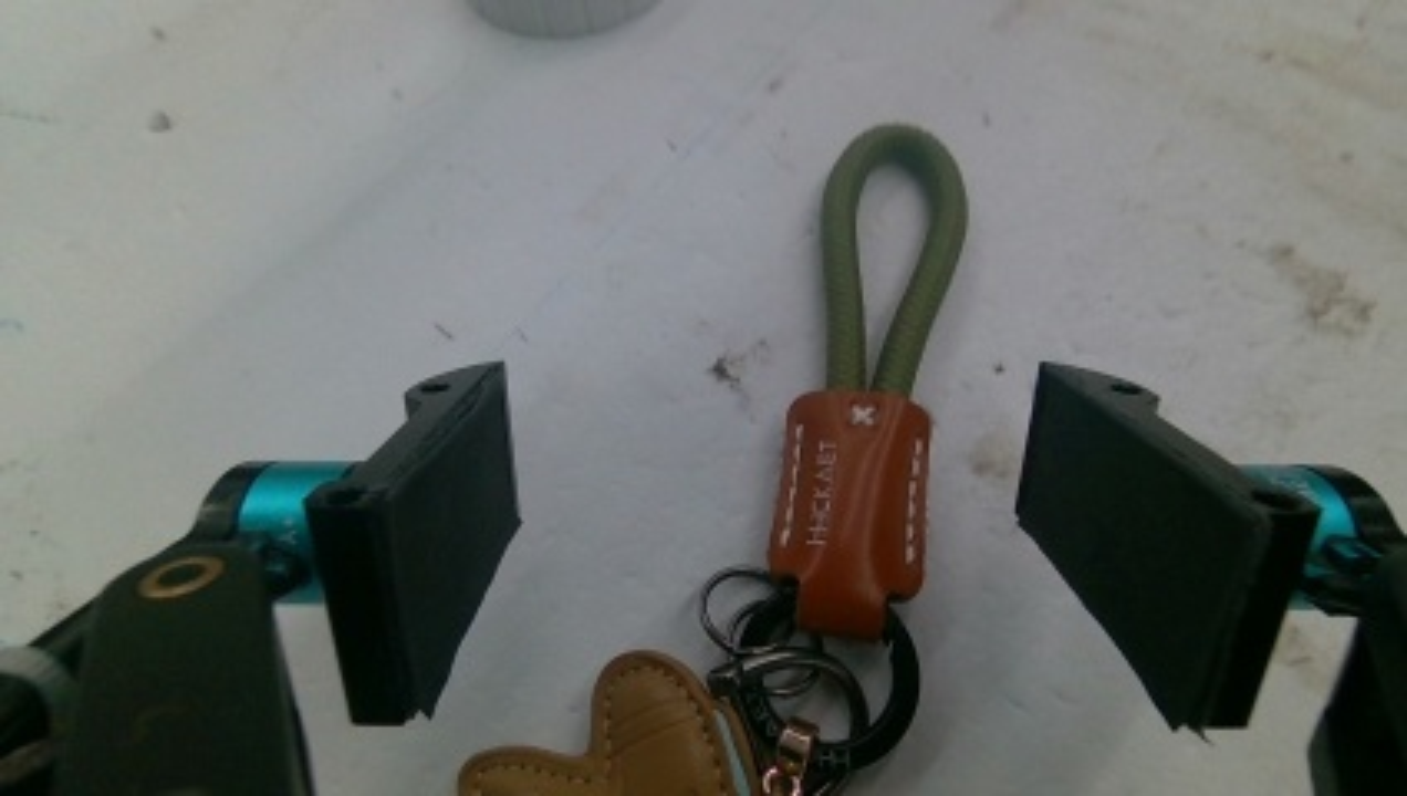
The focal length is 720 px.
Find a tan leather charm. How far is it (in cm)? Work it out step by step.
Position in the image: (851, 495)
Edges: (843, 634), (855, 392)
Size in the image = sqrt((855 - 843)^2 + (634 - 392)^2) = 242 px
Actual size: about 3.9 cm
Distance from the camera = focal length * actual size / size in the image = 720 * 3.9 / 242 = 11.6 cm
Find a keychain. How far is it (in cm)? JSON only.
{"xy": [691, 737], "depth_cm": 10.3}
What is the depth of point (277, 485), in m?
0.077
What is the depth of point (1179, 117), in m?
0.159
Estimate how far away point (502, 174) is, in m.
0.163
